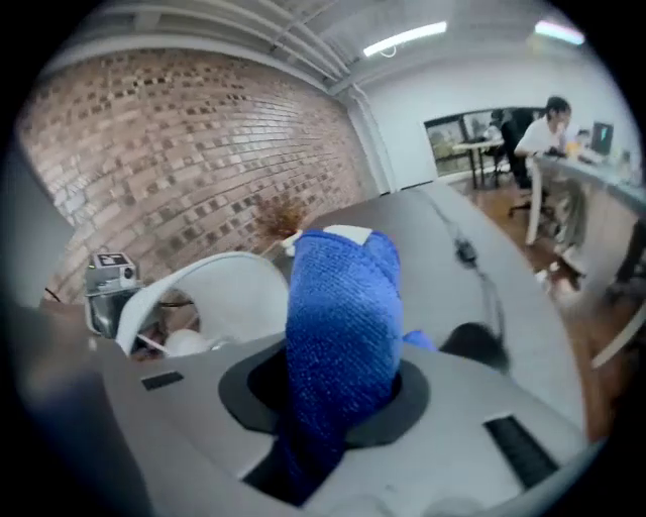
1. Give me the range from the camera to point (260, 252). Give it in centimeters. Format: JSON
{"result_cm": 78.6}
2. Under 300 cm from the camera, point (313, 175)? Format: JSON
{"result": true}
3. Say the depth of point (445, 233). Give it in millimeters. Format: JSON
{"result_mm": 322}
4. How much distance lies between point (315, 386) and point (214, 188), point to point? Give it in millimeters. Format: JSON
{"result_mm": 832}
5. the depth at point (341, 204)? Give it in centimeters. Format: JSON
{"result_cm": 163.9}
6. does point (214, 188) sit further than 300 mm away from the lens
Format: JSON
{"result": true}
